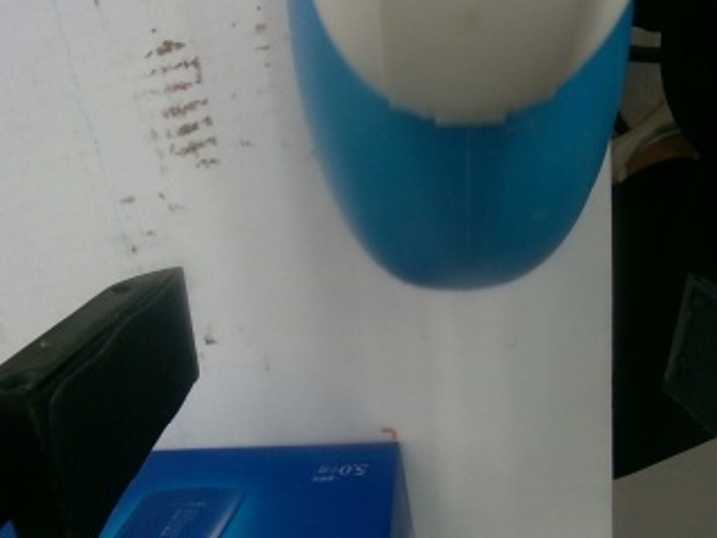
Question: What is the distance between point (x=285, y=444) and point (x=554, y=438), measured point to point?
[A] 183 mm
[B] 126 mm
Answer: [A] 183 mm

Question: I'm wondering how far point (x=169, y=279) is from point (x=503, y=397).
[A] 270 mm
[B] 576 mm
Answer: [A] 270 mm

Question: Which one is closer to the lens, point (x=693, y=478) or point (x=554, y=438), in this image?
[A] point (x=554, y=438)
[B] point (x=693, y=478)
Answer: [A] point (x=554, y=438)

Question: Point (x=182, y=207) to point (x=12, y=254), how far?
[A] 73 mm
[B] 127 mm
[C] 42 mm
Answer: [B] 127 mm

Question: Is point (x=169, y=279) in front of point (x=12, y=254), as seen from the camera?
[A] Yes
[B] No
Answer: [A] Yes

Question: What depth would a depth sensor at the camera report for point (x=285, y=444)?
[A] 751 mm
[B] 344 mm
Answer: [B] 344 mm

